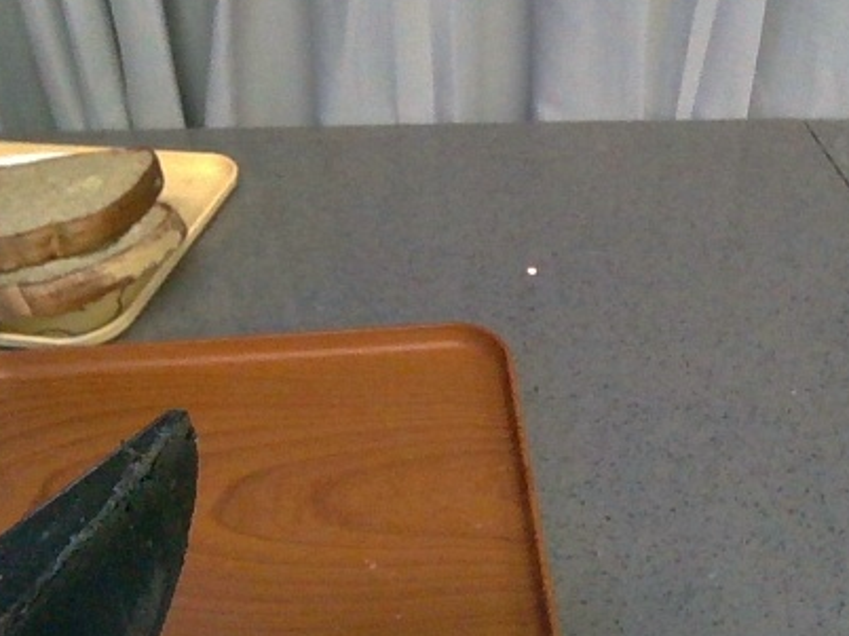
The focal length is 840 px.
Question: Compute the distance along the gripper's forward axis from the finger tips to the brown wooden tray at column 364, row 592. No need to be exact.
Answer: 15 cm

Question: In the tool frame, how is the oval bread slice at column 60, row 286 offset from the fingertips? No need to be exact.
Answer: left by 24 cm, down by 18 cm, forward by 31 cm

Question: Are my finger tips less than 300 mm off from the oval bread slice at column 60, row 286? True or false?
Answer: false

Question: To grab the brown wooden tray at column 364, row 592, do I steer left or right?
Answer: left

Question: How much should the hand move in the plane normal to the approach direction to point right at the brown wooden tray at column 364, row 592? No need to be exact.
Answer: left by 5 cm, down by 23 cm

